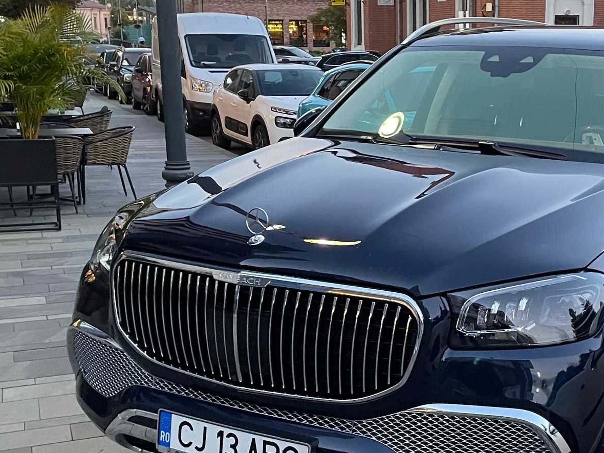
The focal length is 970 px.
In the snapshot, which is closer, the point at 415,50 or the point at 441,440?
the point at 441,440

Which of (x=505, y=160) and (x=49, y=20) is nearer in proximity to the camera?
(x=505, y=160)

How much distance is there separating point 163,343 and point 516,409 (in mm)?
1261

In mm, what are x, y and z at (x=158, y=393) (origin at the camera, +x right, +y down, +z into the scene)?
(-468, 553, 3304)

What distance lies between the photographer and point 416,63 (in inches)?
190

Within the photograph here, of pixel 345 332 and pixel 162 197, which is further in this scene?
pixel 162 197

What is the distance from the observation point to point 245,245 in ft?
10.4

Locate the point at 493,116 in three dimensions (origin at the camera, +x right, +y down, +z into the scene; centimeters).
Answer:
(84, -48, 424)

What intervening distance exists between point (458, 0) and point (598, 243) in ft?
130

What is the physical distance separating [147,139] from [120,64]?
1820 cm

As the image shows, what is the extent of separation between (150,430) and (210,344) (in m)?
0.37

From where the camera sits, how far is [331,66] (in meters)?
23.9

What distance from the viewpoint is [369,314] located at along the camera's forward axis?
2.86 m

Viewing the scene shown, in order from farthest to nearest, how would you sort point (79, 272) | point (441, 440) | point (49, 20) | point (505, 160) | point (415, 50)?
point (49, 20) → point (79, 272) → point (415, 50) → point (505, 160) → point (441, 440)

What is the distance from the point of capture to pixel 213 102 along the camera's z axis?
60.8 ft

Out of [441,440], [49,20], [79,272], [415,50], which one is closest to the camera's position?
[441,440]

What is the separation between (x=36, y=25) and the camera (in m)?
9.88

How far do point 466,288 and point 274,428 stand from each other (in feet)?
2.40

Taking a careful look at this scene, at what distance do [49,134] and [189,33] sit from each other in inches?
458

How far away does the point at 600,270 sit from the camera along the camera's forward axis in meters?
2.92

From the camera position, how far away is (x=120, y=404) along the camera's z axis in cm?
340

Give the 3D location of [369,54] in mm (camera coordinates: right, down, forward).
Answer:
(1631, -4124, 23326)

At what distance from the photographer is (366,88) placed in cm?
492
